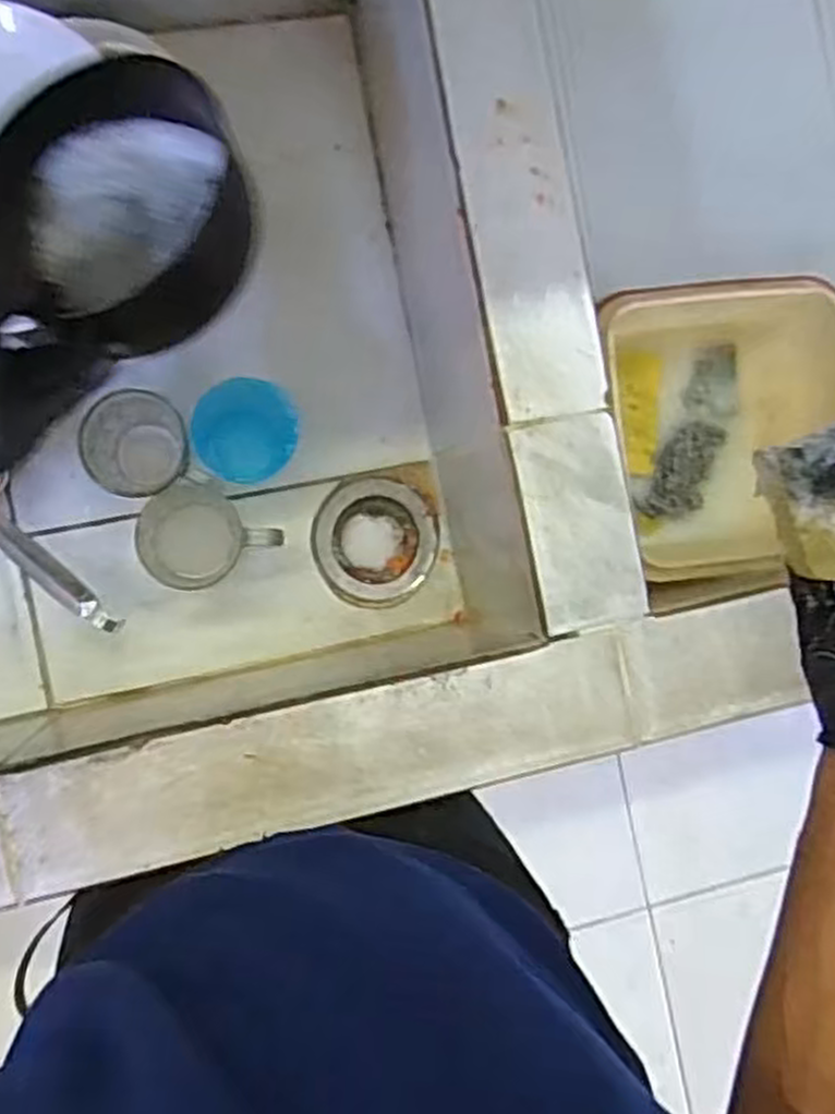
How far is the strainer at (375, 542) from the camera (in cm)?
77.7
